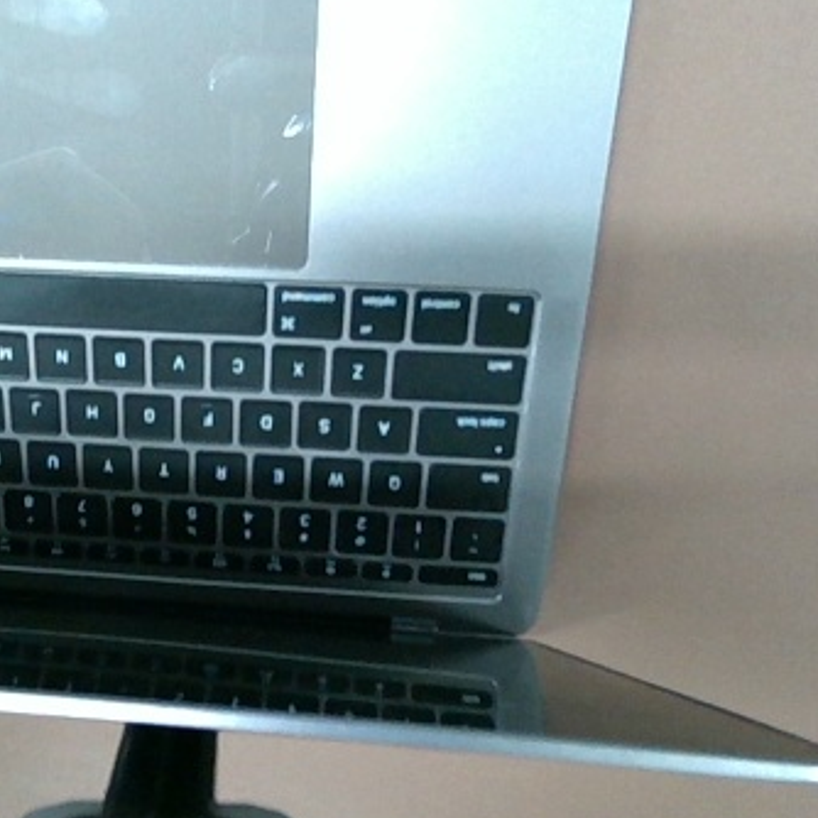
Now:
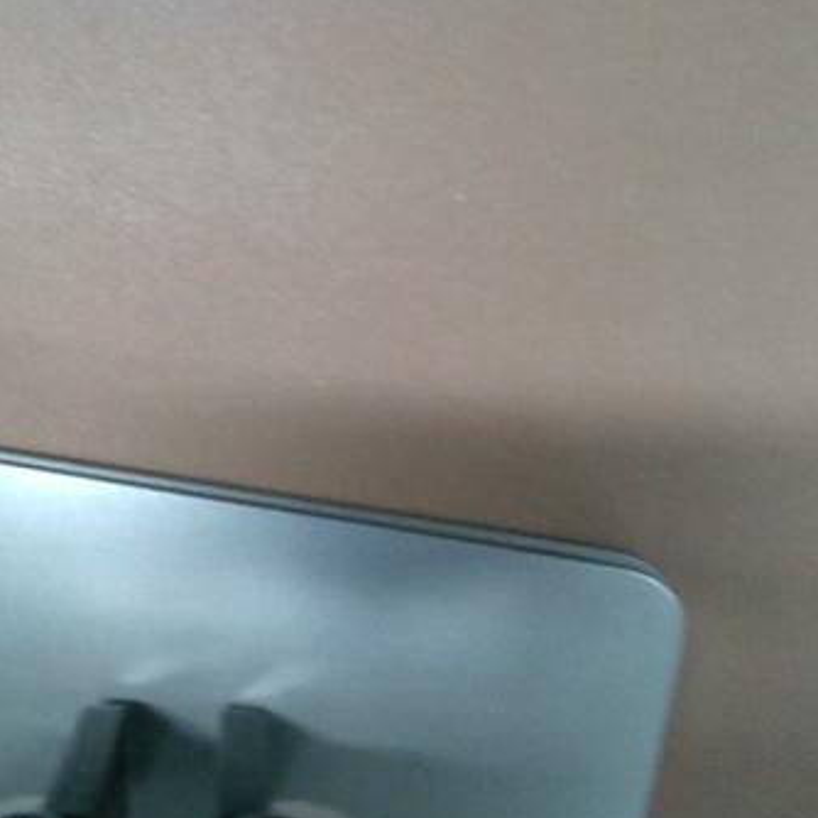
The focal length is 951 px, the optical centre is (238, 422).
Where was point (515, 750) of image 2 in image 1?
[536, 91]
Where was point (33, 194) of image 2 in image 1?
out of view
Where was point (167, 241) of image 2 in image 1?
out of view
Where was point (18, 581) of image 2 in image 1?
[219, 30]
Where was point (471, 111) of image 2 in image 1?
out of view
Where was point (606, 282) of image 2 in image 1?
out of view
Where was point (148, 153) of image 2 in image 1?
out of view
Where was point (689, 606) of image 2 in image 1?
out of view
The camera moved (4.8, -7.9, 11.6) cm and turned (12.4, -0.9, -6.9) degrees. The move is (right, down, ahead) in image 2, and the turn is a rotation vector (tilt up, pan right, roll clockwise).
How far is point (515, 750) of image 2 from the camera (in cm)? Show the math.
Match in image 1: (536, 91)
Lens distortion: small
Without the rotation = (536, 91) rotated by (-12.4, 0.9, 6.9) degrees = (563, 344)
Shift in y = 344 - 750 = -406 px
Pixels from centre = 344 - 422 = -78 px
Depth = (focal length * move down - pixels from centre * move ahead) / shift = (951 * (-7.9) - (-78) * 11.6) / (-406) = (-7512.9 - (-904.8)) / (-406) = -6608.1 / (-406) = 16.3 cm
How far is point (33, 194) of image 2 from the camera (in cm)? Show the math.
Match in image 1: out of view, so can't triangulate
Depth by eye ~ 16.8 cm
